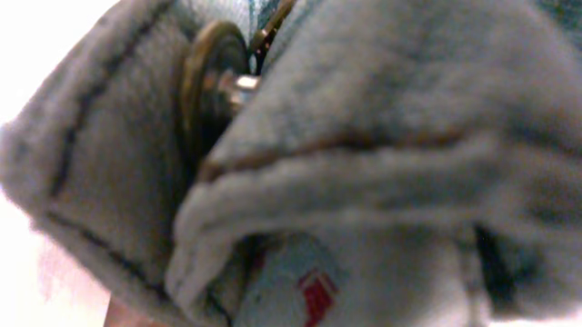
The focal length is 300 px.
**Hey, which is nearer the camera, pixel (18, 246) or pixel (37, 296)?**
pixel (18, 246)

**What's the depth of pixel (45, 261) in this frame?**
around 40.7 centimetres

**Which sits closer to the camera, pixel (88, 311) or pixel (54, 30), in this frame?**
pixel (54, 30)

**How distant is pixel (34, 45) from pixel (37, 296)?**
around 37.3 centimetres

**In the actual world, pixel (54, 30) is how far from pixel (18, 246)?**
around 26.8 centimetres

